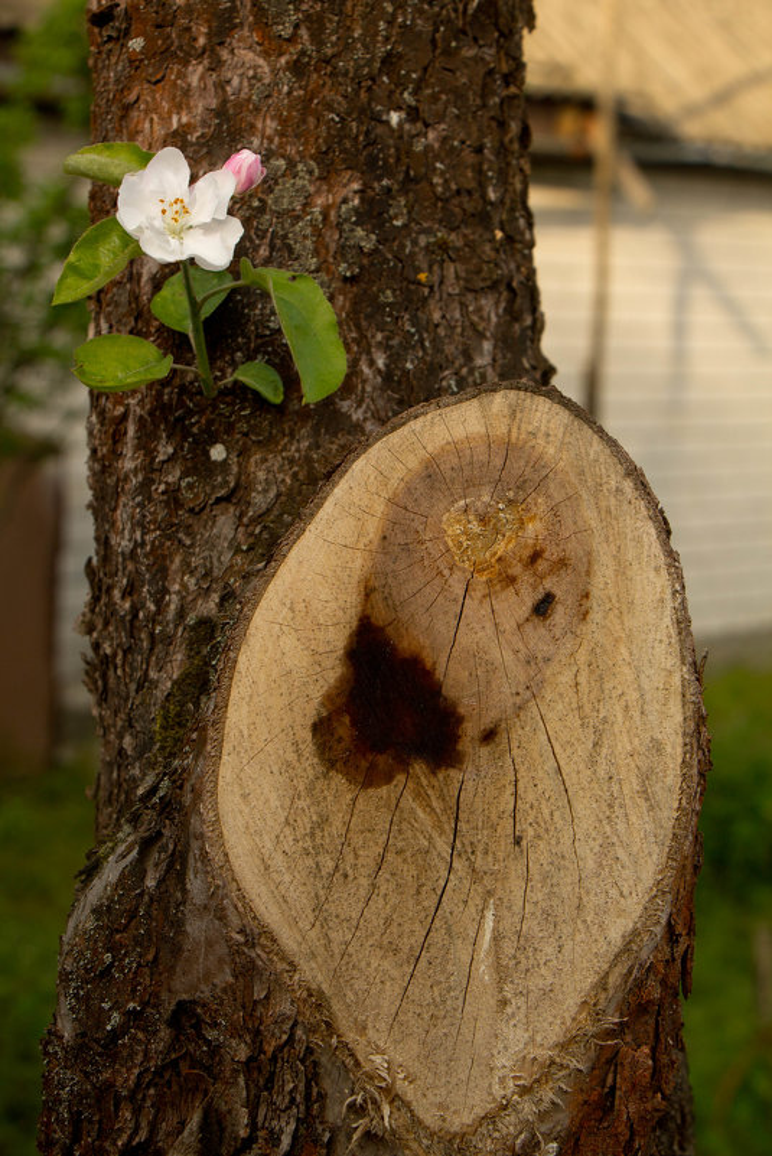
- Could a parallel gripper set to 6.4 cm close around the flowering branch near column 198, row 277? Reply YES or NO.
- NO
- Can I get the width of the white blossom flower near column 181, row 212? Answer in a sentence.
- The span of the white blossom flower near column 181, row 212 from edge to edge is 4 cm.
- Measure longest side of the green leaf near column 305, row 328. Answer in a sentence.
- The overall length of the green leaf near column 305, row 328 works out to 5 cm.
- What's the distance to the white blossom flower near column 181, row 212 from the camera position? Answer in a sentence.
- Measured from the camera, the white blossom flower near column 181, row 212 is 46 cm away.
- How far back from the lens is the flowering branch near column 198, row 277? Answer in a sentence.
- The camera sees the flowering branch near column 198, row 277 at a depth of 51 cm.
